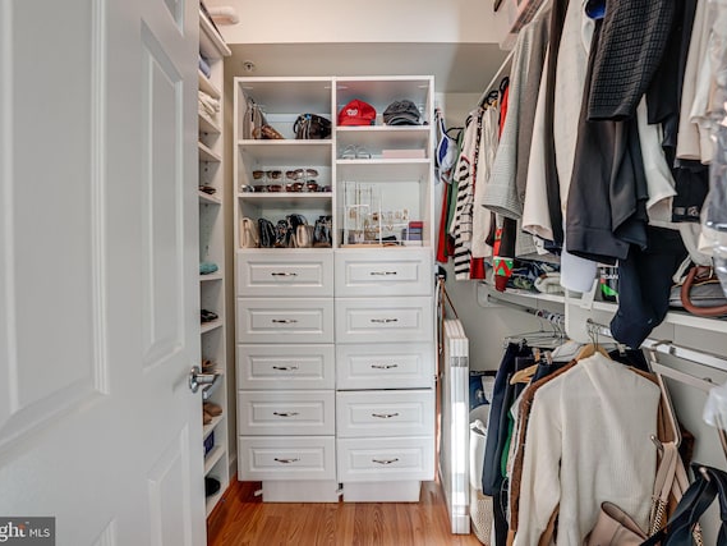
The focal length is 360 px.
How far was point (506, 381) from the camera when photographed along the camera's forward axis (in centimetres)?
127

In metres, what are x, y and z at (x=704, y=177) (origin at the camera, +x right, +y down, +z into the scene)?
(0.54, -0.15, 0.55)

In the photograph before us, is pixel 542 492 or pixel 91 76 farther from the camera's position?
pixel 542 492

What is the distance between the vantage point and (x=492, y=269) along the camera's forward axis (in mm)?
1669

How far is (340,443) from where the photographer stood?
173cm

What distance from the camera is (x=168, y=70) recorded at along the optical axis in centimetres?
72

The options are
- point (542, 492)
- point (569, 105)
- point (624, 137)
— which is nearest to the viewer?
point (624, 137)

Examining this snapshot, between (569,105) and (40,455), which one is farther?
(569,105)

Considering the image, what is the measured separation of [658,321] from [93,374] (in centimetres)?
100

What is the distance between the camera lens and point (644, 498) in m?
0.93

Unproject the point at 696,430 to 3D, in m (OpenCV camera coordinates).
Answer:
(0.94, 0.44, 0.98)

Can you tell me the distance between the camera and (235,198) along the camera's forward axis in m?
1.76

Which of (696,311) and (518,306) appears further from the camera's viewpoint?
(518,306)

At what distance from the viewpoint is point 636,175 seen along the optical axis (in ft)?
1.96

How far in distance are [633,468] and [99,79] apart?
4.63ft

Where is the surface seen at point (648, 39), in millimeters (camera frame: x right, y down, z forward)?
(433, -355, 531)

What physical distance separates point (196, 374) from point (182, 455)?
0.17 metres

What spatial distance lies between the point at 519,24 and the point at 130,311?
4.57 ft

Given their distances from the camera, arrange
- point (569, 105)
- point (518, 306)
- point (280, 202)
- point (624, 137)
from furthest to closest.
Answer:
point (280, 202) → point (518, 306) → point (569, 105) → point (624, 137)

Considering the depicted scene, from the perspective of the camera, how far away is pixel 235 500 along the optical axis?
1840 millimetres

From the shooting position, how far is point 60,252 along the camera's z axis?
0.43m

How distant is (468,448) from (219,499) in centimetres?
117

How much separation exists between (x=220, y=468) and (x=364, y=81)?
2037mm
